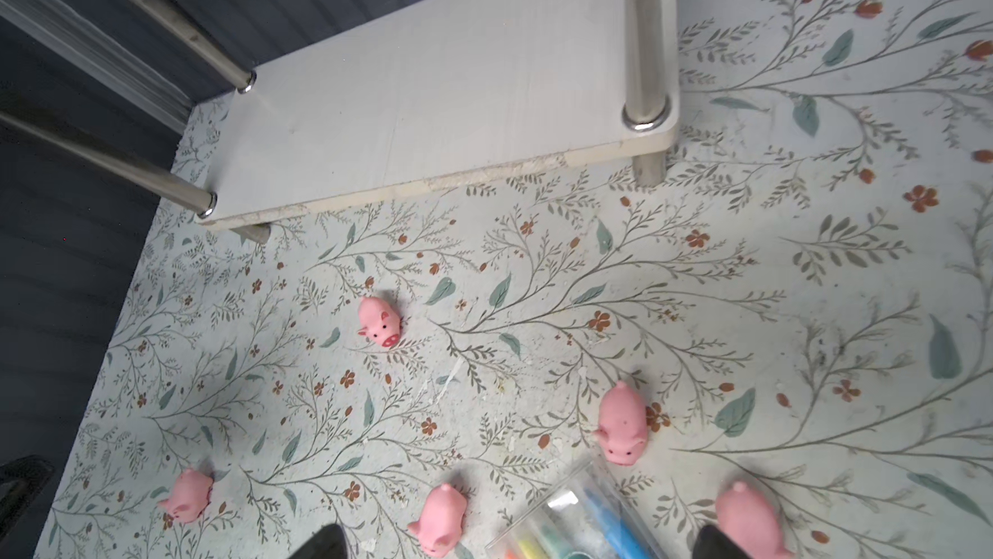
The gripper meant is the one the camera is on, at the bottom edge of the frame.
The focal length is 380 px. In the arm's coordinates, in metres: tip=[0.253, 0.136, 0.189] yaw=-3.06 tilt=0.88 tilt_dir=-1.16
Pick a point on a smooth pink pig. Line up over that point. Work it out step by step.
Smooth pink pig: at (185, 505)
Where the gripper would land: (610, 502)
Error right in the image ≈ -0.408 m
Error up in the image ≈ -0.007 m
Image right, in the arm's axes = (cos(yaw), sin(yaw)) = (cos(-3.06), sin(-3.06)) = (-0.997, -0.082)
Image up, in the arm's axes = (-sin(yaw), cos(yaw)) = (0.082, -0.997)
Move = error right × image right + error up × image up = -0.408 × (-0.997, -0.082) + (-0.007) × (0.082, -0.997) = (0.406, 0.040) m
Target = tip + move = (0.253, 0.136) + (0.406, 0.040) = (0.659, 0.176) m
Distance to move = √(0.406² + 0.040²) = 0.408 m
Lined up already (within 0.02 m)? 0.408 ≥ 0.02, so no
